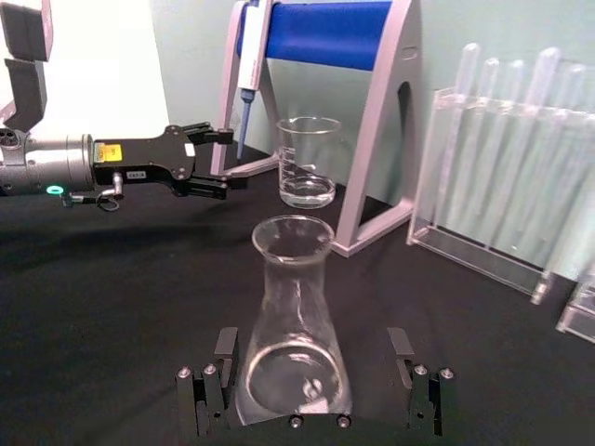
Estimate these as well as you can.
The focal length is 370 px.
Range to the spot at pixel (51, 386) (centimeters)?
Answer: 28.2 cm.
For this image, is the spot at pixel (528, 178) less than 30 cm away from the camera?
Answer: No.
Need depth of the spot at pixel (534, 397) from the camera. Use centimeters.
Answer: 28.1 cm.
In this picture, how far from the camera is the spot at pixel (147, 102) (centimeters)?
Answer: 103.4 cm.
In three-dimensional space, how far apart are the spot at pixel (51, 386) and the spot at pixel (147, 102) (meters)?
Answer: 0.916 m.
